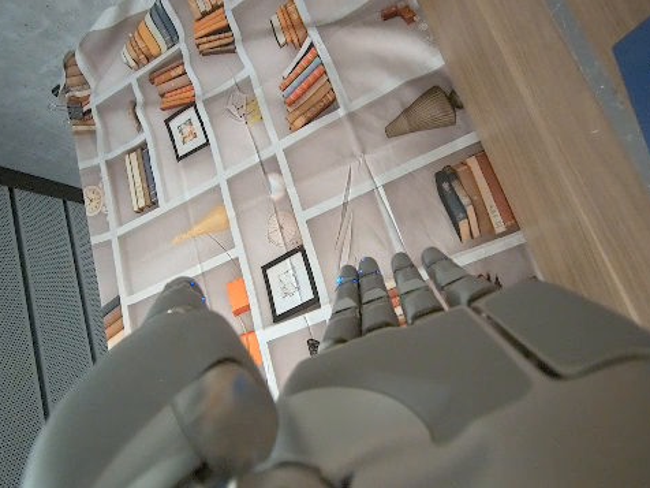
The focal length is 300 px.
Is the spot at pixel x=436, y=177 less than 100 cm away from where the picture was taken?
Yes.
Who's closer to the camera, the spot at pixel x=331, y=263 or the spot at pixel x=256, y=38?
spot at pixel x=331, y=263
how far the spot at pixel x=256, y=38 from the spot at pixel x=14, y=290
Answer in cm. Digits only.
125.8
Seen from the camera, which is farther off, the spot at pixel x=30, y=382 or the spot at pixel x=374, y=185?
spot at pixel x=30, y=382
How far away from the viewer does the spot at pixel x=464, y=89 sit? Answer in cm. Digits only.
49.7
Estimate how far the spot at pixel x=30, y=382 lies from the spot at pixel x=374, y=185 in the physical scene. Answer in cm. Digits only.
138.7
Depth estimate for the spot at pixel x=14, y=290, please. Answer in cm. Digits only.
117.3
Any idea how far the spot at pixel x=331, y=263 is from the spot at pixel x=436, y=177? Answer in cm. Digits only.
23.0
